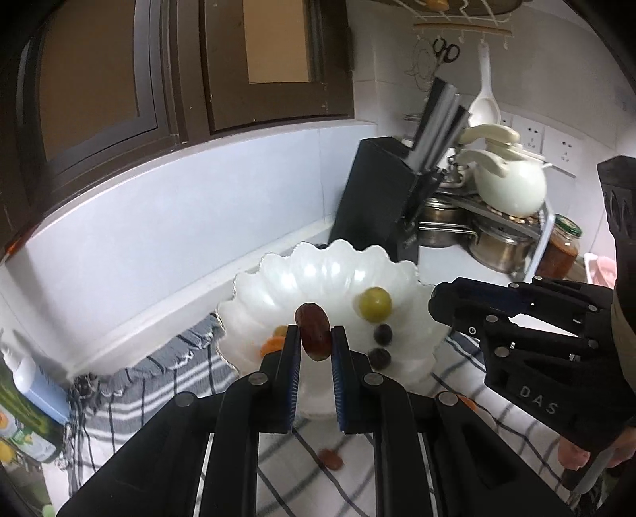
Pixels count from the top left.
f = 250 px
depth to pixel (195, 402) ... 6.6 centimeters
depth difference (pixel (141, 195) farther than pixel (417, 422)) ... 17.5 centimeters
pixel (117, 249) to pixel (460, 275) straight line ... 56.3 centimeters
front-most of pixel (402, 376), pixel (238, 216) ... Pixel (402, 376)
